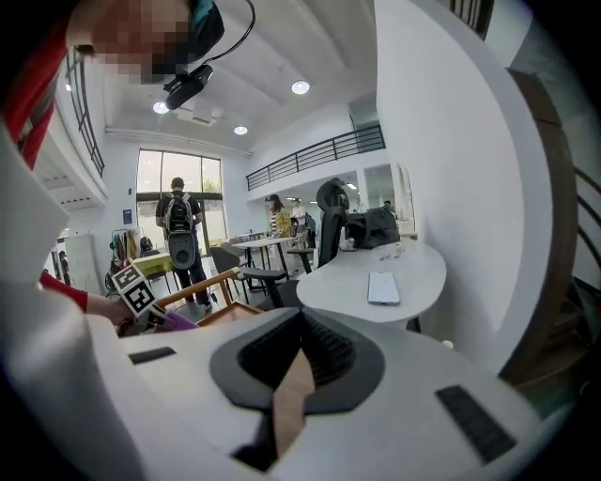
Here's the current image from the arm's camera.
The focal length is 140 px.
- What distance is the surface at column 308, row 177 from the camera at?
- 173.8 inches
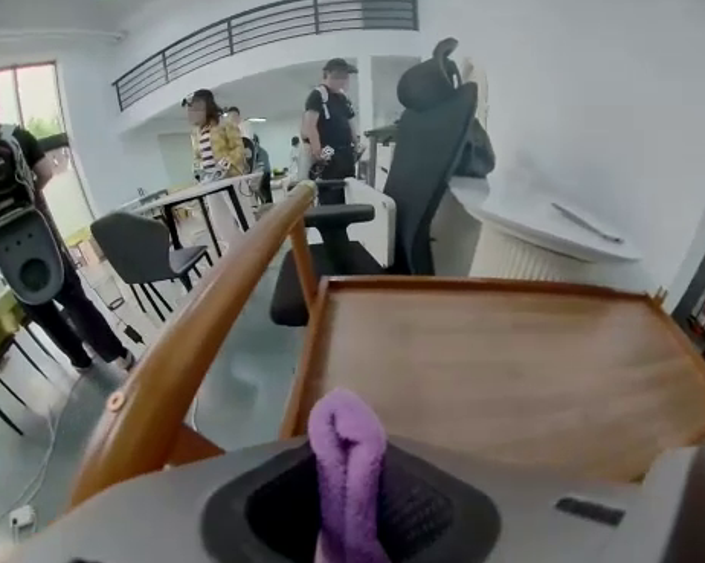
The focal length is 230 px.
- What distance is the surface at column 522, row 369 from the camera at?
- 7.4 inches
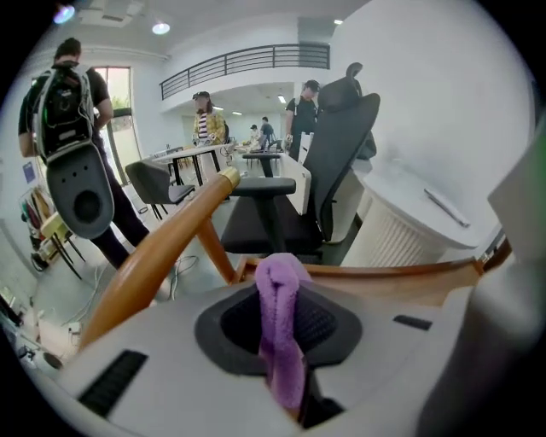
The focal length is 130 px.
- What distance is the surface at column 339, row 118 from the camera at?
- 15.9 inches
